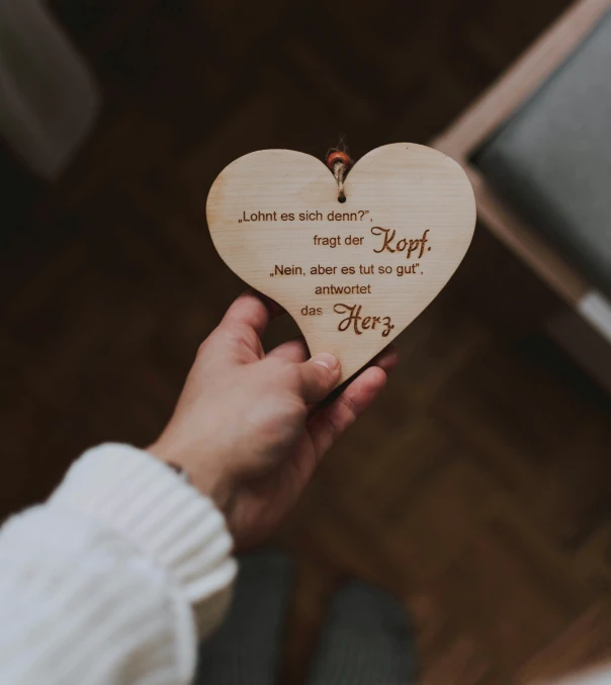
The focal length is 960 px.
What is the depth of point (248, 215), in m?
0.496
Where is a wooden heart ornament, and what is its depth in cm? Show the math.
Position in the image: (344, 240)
Opposite edges: (210, 232), (467, 246)
Apparent size = √((467 - 210)² + (246 - 232)²) = 257 px
Real size ≈ 13.4 cm
Distance from the camera = focal length × real size / apparent size = 960 × 13.4 / 257 = 50.1 cm
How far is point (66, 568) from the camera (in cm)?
42.7
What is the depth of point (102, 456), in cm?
46.2
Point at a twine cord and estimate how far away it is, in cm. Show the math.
Position in the image: (339, 170)
Opposite edges: (337, 150), (342, 201)
Apparent size = √((342 - 337)² + (201 - 150)²) = 51 px
Real size ≈ 2.7 cm
Distance from the camera = focal length × real size / apparent size = 960 × 2.7 / 51 = 50.8 cm
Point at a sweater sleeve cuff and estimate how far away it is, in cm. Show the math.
Position in the image: (157, 521)
Opposite edges: (84, 454), (230, 586)
Apparent size = √((230 - 84)² + (586 - 454)²) = 197 px
Real size ≈ 9.3 cm
Distance from the camera = focal length × real size / apparent size = 960 × 9.3 / 197 = 45.3 cm
